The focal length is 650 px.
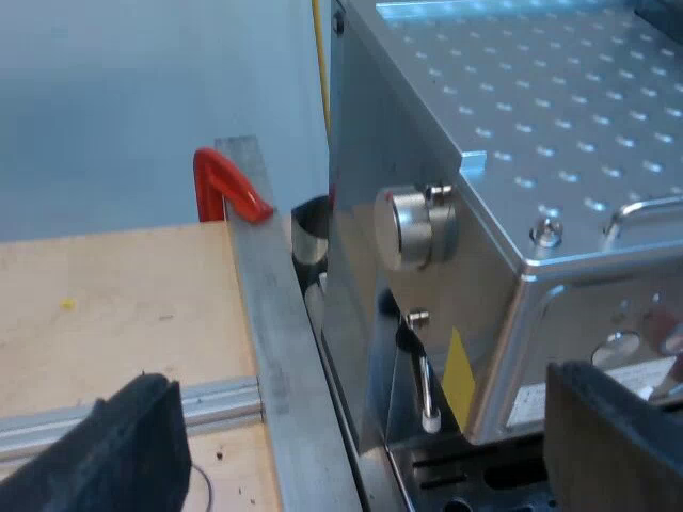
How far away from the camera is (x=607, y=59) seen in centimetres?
30.5

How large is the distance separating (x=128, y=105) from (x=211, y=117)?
0.135m

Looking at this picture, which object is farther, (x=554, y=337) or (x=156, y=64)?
(x=156, y=64)

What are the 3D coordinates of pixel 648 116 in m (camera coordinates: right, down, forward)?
(0.122, -0.064, 0.266)

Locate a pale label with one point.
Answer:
(539, 403)

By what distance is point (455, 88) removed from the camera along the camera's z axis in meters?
0.276

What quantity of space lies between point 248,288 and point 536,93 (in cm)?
34.6

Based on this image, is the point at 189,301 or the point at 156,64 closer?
the point at 189,301

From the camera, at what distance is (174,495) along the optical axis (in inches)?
4.43

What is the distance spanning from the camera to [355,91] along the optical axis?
34.4cm

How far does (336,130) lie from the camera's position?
1.289 feet

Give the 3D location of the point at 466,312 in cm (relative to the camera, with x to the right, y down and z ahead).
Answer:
(4.5, 1.5, 24.9)

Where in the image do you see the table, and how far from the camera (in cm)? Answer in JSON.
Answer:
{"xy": [117, 309], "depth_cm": 60.3}

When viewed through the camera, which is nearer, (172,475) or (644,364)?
(172,475)

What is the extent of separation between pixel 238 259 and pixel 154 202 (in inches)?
26.25

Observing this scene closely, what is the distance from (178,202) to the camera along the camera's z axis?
1.215 meters

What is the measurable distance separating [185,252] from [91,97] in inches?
20.28

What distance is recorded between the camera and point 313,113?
1.170 meters

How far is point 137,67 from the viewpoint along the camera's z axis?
3.387 feet

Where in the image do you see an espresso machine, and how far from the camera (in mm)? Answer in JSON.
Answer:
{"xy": [534, 139], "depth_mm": 250}
